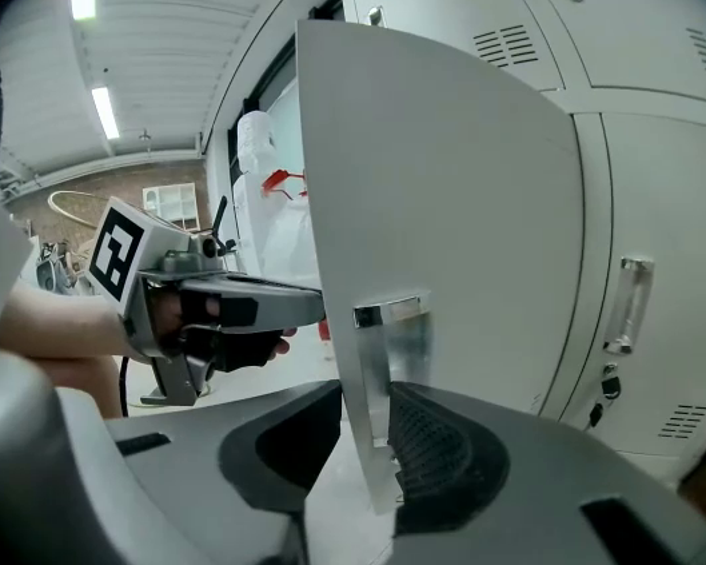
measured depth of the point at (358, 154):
9.3 centimetres
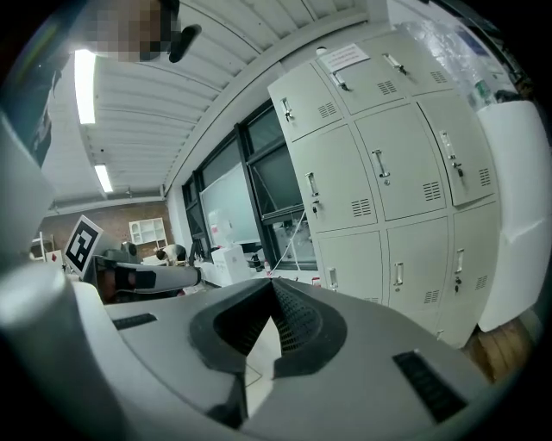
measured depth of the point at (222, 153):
230.3 centimetres
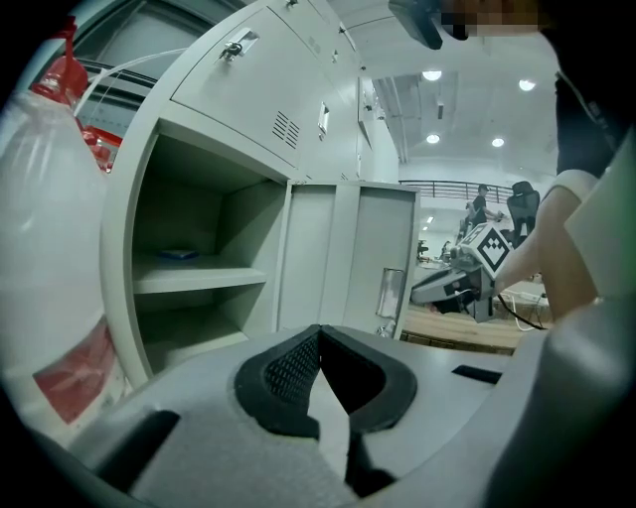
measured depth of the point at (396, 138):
450.3 centimetres
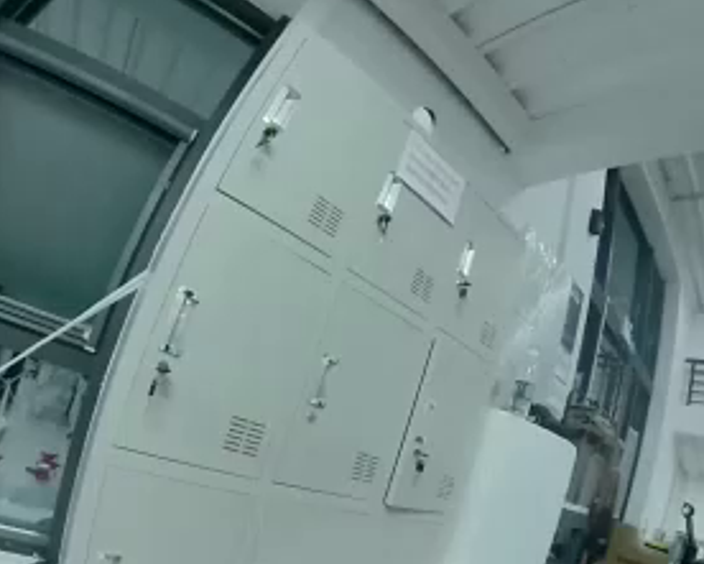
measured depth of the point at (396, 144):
93.8 centimetres
